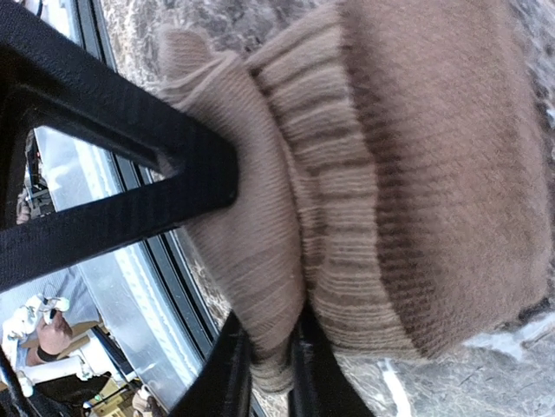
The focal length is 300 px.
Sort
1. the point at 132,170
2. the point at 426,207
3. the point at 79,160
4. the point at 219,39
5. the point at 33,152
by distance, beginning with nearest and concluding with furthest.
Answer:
1. the point at 426,207
2. the point at 219,39
3. the point at 132,170
4. the point at 79,160
5. the point at 33,152

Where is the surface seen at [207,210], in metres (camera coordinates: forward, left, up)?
(0.065, 0.013, 0.000)

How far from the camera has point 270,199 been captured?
0.211 feet

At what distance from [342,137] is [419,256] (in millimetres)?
30

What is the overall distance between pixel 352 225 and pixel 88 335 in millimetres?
958

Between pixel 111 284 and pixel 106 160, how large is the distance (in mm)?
178

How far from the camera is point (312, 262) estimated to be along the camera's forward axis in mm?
70

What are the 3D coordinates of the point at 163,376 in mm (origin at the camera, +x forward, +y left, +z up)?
(306, 128, -202)

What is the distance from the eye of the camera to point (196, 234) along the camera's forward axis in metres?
0.07

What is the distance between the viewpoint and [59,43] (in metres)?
0.04

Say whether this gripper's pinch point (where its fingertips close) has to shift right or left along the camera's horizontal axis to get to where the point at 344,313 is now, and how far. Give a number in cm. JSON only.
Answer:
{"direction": "right", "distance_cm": 1.7}

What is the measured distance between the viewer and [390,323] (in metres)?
0.06

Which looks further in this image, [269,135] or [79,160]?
[79,160]

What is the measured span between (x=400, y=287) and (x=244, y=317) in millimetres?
35

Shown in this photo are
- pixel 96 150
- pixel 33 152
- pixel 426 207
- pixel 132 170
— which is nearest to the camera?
pixel 426 207

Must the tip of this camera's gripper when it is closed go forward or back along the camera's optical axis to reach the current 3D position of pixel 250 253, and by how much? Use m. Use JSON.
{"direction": "back", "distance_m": 0.017}

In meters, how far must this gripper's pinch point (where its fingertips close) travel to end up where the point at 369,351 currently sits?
0.03

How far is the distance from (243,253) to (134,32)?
0.382 ft

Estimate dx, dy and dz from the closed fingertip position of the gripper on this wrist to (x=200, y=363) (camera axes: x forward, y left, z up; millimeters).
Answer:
(115, 51, -83)

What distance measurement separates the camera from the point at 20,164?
62 millimetres

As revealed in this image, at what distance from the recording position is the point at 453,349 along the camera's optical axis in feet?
0.21

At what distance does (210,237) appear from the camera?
6.6 cm

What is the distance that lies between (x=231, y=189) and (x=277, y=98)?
24mm

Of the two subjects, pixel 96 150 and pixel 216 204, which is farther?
pixel 96 150

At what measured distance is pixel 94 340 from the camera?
0.72 m

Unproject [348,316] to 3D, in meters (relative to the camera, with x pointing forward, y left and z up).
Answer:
(0.067, -0.019, -0.026)

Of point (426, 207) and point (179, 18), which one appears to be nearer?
point (426, 207)
